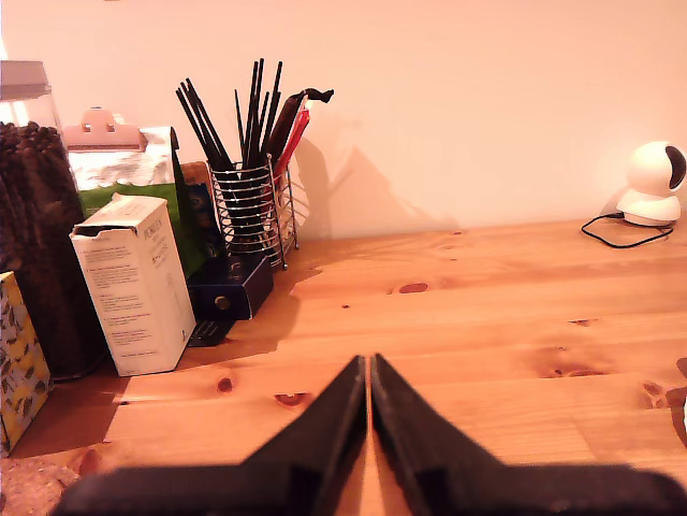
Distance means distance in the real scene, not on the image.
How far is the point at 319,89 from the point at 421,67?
15.4 centimetres

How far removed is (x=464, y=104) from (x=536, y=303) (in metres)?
0.38

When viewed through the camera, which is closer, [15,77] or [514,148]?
[15,77]

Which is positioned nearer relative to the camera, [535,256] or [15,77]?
[15,77]

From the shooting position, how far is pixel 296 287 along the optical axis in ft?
2.08

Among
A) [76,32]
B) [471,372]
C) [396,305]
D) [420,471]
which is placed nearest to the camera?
[420,471]

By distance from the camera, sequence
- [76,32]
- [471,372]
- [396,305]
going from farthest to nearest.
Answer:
[76,32], [396,305], [471,372]

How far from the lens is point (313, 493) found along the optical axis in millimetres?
68

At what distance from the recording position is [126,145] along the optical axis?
576 millimetres

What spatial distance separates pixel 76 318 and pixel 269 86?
0.43 metres

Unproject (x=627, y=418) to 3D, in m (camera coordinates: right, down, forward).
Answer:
(0.185, 0.103, 0.333)

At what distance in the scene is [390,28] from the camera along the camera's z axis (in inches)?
27.48

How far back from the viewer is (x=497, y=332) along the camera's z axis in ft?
1.50

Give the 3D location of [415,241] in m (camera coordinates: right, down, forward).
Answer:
(0.090, -0.039, 0.723)

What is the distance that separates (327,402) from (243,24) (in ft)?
2.36

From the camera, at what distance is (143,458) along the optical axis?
0.37m

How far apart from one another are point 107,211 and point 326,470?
1.509 feet

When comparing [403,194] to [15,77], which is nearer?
[15,77]

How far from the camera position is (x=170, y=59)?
28.10 inches

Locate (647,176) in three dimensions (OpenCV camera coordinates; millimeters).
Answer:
(438, -136, 732)

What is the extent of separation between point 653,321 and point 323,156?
20.31 inches

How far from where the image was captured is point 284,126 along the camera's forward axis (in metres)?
0.64

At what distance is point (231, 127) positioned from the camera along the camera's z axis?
29.75 inches
